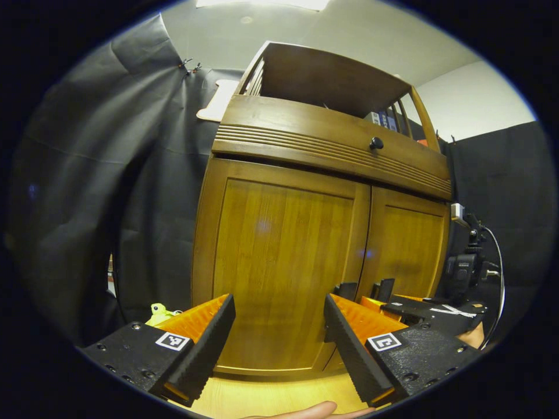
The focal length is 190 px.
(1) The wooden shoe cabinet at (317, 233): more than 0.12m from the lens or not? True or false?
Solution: True.
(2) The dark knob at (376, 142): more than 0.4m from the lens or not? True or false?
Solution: False.
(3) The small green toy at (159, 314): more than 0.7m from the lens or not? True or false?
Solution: False.
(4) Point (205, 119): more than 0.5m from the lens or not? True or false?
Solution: True.
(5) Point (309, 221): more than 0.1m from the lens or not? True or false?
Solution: True.
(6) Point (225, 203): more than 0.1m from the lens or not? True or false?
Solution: True.
